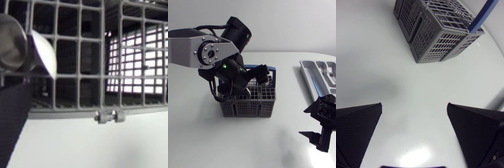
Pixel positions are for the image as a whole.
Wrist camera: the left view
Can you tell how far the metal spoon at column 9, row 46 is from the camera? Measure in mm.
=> Around 115 mm
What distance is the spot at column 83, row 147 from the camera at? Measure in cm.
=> Around 28.4 cm
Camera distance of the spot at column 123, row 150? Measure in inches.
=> Around 12.0 in
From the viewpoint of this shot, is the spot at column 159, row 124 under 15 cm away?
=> No
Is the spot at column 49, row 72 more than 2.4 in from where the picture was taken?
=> Yes
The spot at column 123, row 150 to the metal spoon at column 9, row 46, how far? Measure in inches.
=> Around 8.9 in
